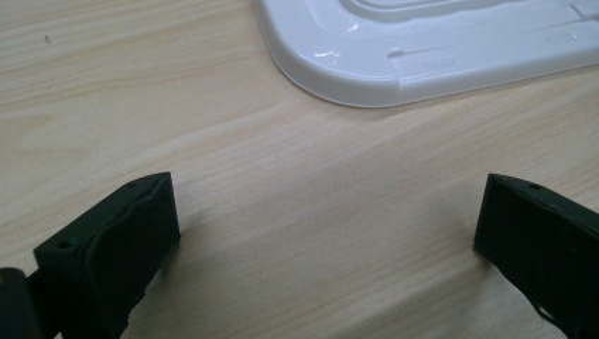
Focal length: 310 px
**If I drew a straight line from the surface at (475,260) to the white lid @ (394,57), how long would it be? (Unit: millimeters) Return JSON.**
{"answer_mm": 77}

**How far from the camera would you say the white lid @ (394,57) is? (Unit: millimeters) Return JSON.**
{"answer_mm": 117}

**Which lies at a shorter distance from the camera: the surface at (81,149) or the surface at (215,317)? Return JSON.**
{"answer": "surface at (215,317)"}

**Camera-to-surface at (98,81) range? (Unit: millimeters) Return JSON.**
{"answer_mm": 127}

